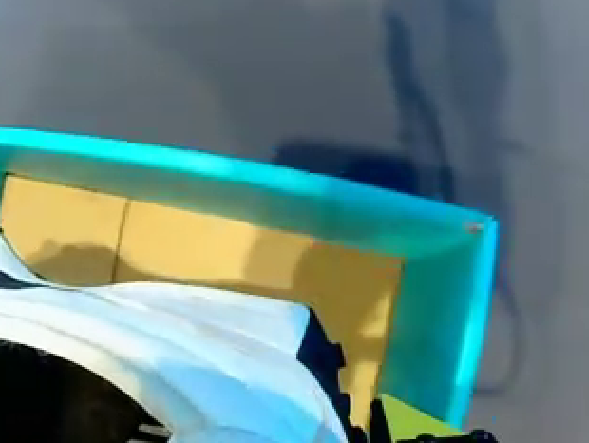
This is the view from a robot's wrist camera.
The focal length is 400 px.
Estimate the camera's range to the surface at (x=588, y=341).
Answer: It's about 26.3 centimeters away.
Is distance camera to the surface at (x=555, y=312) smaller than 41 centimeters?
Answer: yes
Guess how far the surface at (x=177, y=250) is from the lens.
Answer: That's 28.6 centimeters.
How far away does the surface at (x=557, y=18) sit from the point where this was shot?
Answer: The camera is 30.0 centimeters from the surface at (x=557, y=18).
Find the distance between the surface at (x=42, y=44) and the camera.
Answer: I'd say 32.6 centimeters.
